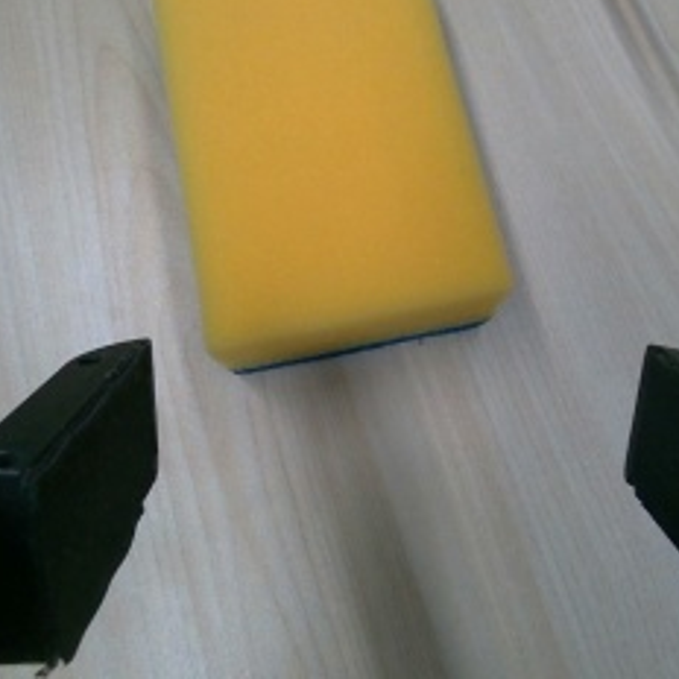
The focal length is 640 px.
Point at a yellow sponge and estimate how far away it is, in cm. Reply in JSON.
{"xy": [335, 162], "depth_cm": 14.7}
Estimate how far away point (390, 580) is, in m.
0.160
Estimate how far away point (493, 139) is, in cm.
18.4
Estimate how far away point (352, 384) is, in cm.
17.1
